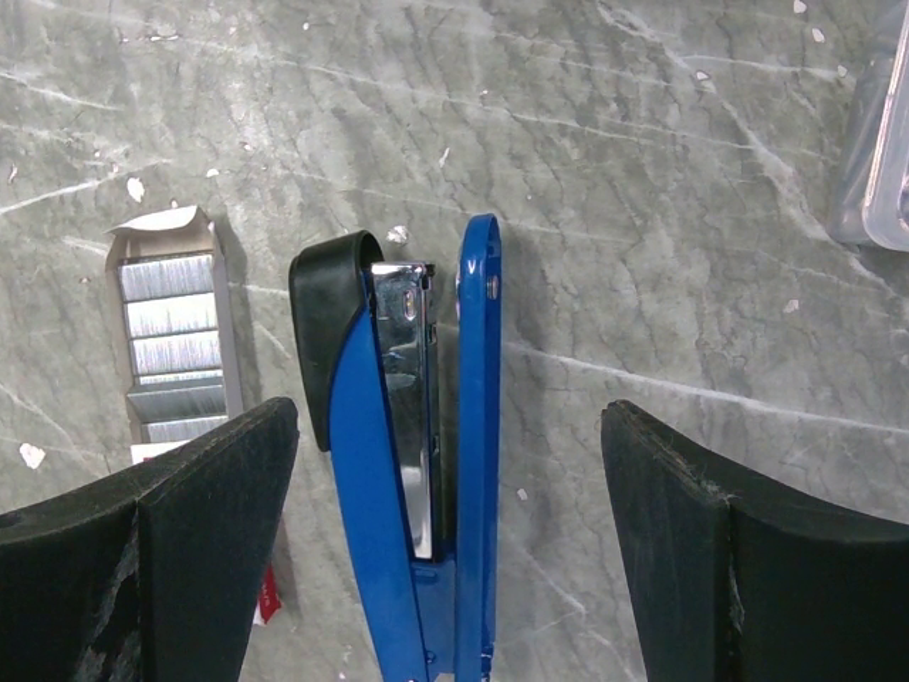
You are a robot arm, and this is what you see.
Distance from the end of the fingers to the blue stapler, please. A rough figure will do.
5 cm
